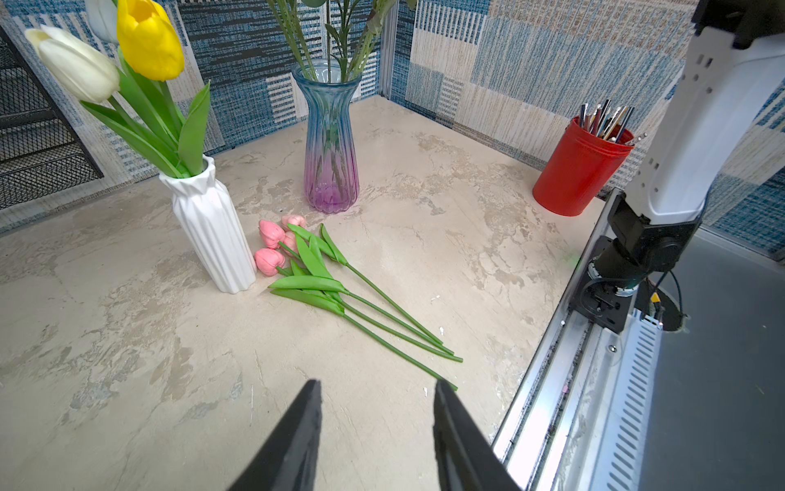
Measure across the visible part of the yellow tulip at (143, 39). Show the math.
Physical span ≈ 3.3 cm
Edge pixels: (120, 47), (174, 30)
Span in the image = √((174 − 120)² + (47 − 30)²) = 57 px
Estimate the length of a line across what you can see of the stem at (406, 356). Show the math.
Physical span ≈ 16.8 cm
Edge pixels: (343, 315), (457, 389)
Span in the image = √((457 − 343)² + (389 − 315)²) = 136 px
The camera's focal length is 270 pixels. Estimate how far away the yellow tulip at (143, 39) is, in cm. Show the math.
Depth = focal length × physical span / span in the image = 270 × 3.3 / 57 = 15.6 cm
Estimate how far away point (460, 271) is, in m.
0.458
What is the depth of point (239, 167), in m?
0.599
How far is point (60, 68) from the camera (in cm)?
16.9
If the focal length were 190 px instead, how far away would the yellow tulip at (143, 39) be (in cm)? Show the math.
Depth = focal length × physical span / span in the image = 190 × 3.3 / 57 = 11.0 cm
